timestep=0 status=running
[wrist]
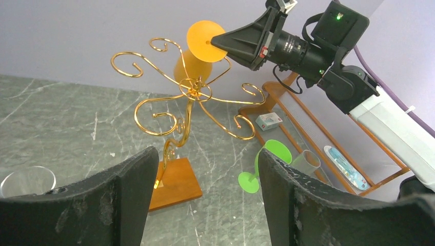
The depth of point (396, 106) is 0.35 m.
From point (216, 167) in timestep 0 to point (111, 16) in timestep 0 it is 0.51 m.
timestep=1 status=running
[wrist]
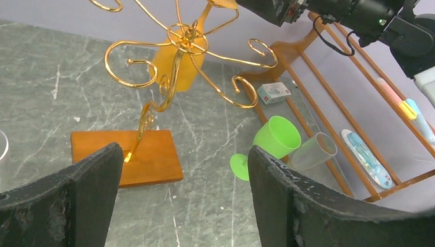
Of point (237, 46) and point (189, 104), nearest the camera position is point (189, 104).
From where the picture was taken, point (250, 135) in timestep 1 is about 0.79 m away.
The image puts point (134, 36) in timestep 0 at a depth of 0.64 m.
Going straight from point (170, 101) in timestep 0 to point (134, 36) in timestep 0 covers 0.25 m.
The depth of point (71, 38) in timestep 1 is 0.66 m.
